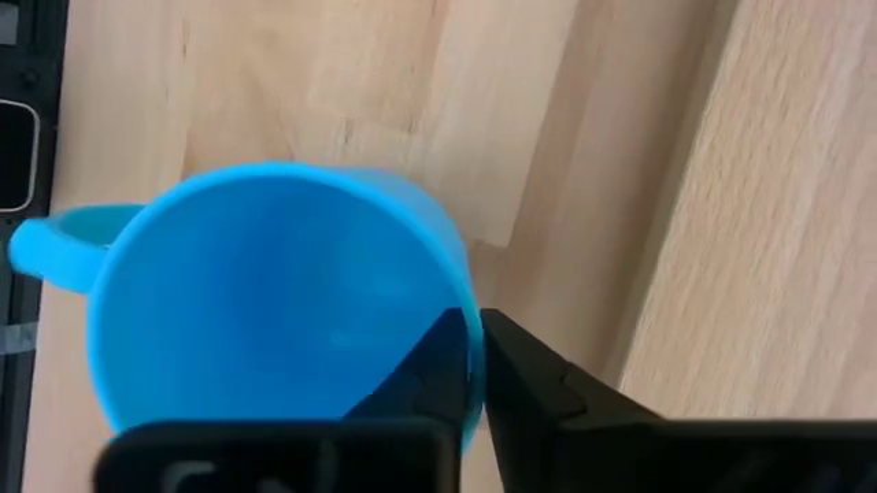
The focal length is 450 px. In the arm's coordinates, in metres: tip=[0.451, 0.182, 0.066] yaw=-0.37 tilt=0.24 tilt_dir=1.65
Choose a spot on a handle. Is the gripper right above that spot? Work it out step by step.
Handle: at (59, 244)
Spot straight below the gripper: (481, 270)
Gap right in the picture ~ -0.098 m
Gap up in the picture ~ 0.020 m
Picture right, in the arm's axes = (cos(yaw), sin(yaw)) = (cos(-0.37), sin(-0.37)) = (0.932, -0.362)
Picture up, in the arm's axes = (-sin(yaw), cos(yaw)) = (0.362, 0.932)
Move = gap right * picture right + gap up * picture up = -0.098 * (0.932, -0.362) + 0.020 * (0.362, 0.932) = (-0.084, 0.054) m
Target = tip + move = (0.451, 0.182) + (-0.084, 0.054) = (0.367, 0.236) m
Distance to move = sqrt((-0.084)**2 + 0.054**2) = 0.100 m
Lined up (within 0.02 m)? 0.100 >= 0.02, so no
